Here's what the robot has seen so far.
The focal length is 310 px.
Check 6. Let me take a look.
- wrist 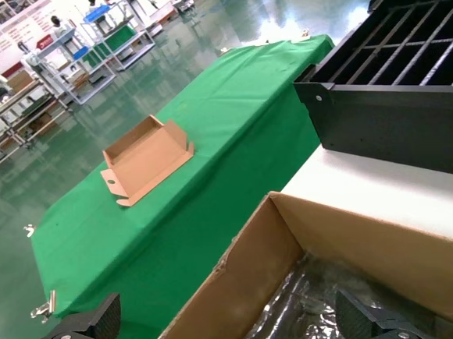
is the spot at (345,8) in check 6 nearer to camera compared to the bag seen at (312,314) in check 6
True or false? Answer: false
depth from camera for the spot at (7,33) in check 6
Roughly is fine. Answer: roughly 21ft
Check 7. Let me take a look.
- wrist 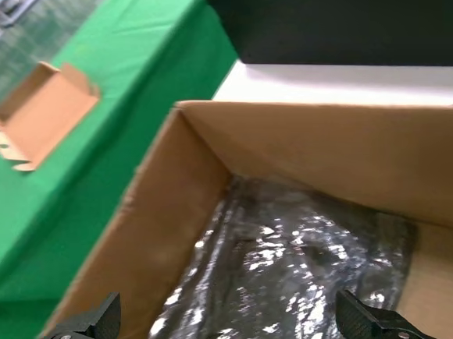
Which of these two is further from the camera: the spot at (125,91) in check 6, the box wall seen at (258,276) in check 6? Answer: the spot at (125,91) in check 6
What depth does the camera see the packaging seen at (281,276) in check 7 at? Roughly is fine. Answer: roughly 1ft
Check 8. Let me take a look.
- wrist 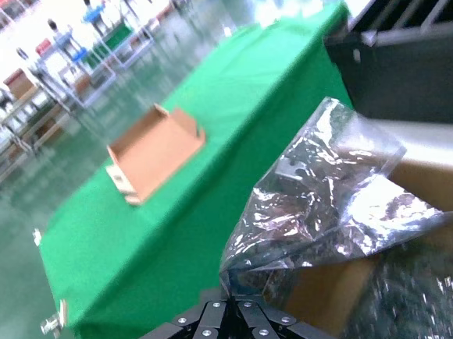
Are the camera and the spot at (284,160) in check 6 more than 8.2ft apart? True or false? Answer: false
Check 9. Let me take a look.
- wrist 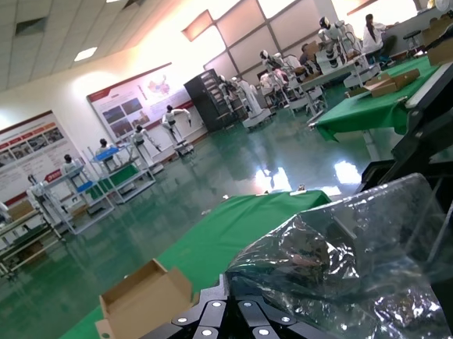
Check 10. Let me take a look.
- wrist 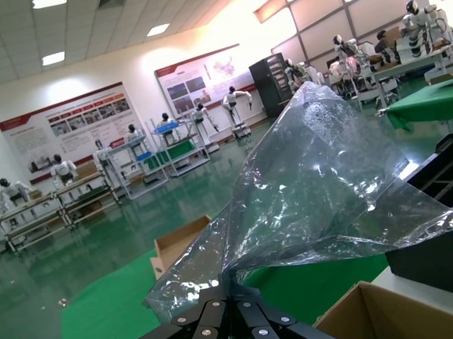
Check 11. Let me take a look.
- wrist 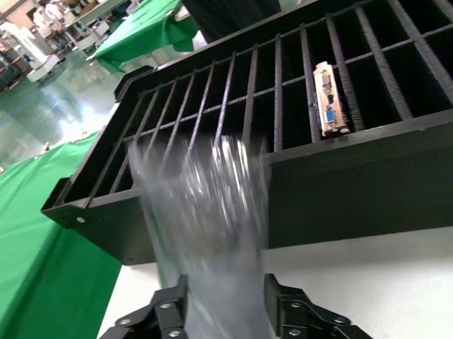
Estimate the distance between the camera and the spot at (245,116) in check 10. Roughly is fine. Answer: roughly 29ft
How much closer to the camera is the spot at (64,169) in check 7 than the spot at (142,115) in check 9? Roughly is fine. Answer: 26ft
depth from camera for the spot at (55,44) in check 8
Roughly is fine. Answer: roughly 20ft
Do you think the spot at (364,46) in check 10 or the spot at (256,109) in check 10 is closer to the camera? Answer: the spot at (364,46) in check 10
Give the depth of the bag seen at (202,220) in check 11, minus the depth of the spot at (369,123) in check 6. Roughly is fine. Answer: -1ft
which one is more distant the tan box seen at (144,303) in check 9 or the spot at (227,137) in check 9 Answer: the spot at (227,137) in check 9
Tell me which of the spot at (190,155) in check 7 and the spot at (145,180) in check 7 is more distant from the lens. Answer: the spot at (190,155) in check 7
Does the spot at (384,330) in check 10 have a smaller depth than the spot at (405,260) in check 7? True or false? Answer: false
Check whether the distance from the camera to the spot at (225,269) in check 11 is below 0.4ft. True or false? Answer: false
